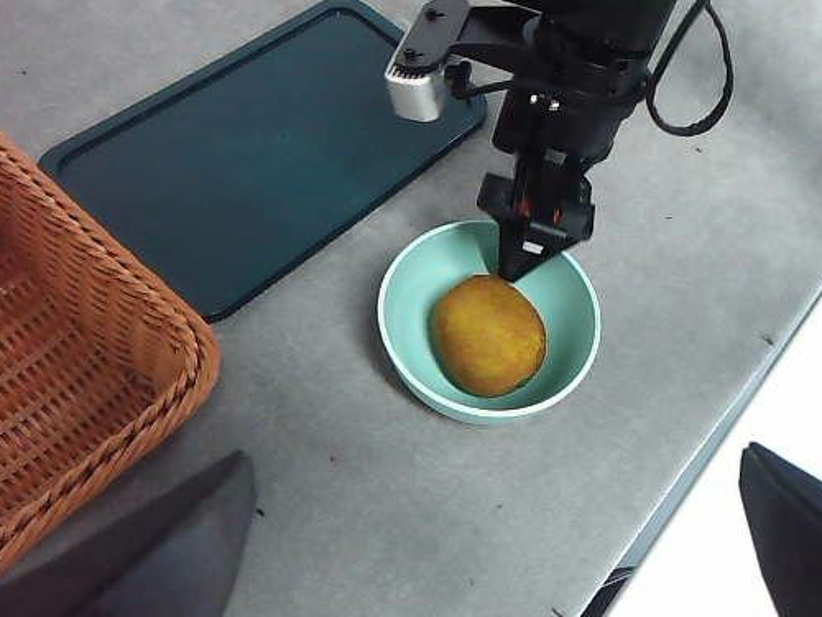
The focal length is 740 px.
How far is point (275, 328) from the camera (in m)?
0.434
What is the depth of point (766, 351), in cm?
47.4
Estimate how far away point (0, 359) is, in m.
0.388
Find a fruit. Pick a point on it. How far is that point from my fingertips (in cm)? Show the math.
Where the fingertips would meet: at (506, 468), depth ≈ 12.3 cm
Fruit: at (485, 334), depth ≈ 40.7 cm
Ahead = object depth − fingertip depth = 40.7 − 12.3 = 28.4 cm
Right of the fingertips ≈ -0.9 cm
Down from the fingertips ≈ -0.5 cm
Straight-line distance = √(ahead² + right² + down²) = √(28.4² + (-0.9)² + (-0.5)²) = 28.4 cm
